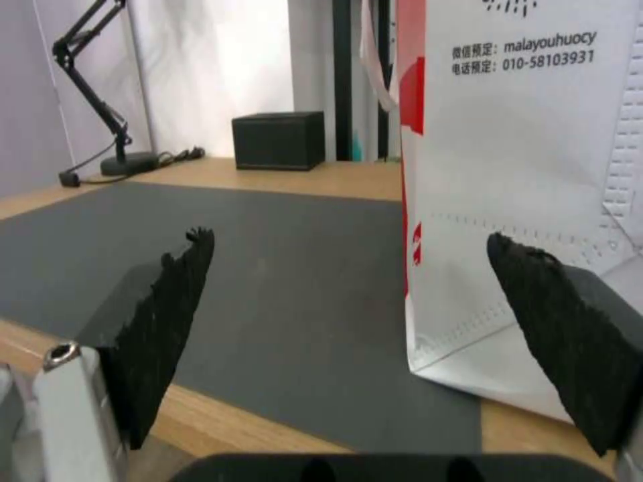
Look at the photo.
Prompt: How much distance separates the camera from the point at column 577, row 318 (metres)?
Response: Roughly 0.084 metres.

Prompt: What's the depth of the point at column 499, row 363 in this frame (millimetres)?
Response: Somewhere near 205 millimetres.

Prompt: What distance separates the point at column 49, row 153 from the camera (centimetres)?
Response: Maybe 112.6 centimetres.

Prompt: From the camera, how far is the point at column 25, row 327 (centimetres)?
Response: I'd say 32.9 centimetres.

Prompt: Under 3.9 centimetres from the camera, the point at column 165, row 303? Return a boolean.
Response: false

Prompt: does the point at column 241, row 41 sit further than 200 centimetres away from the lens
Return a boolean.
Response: false

